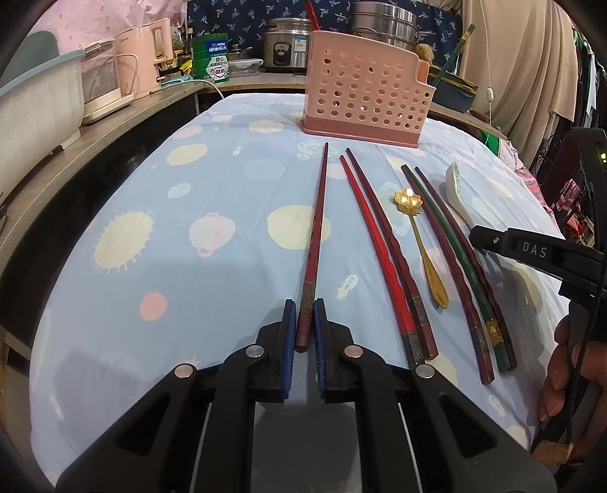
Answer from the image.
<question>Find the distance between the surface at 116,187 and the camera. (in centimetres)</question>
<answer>41.8 centimetres</answer>
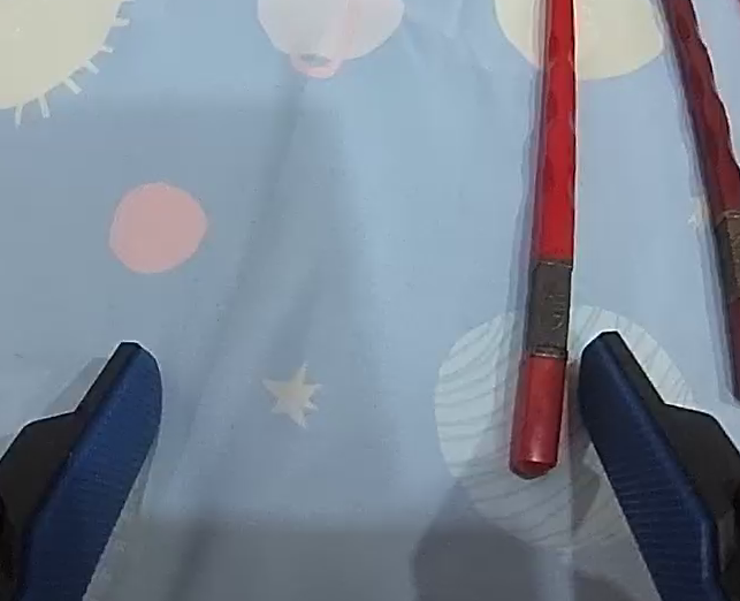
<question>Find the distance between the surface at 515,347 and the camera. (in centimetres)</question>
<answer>12.8 centimetres</answer>
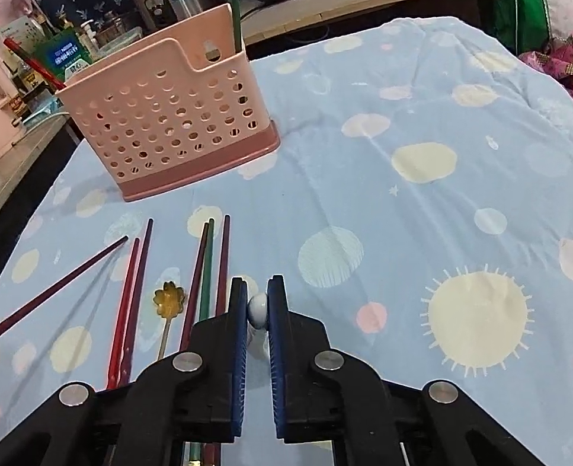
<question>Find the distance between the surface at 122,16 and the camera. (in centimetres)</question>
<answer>96.5 centimetres</answer>
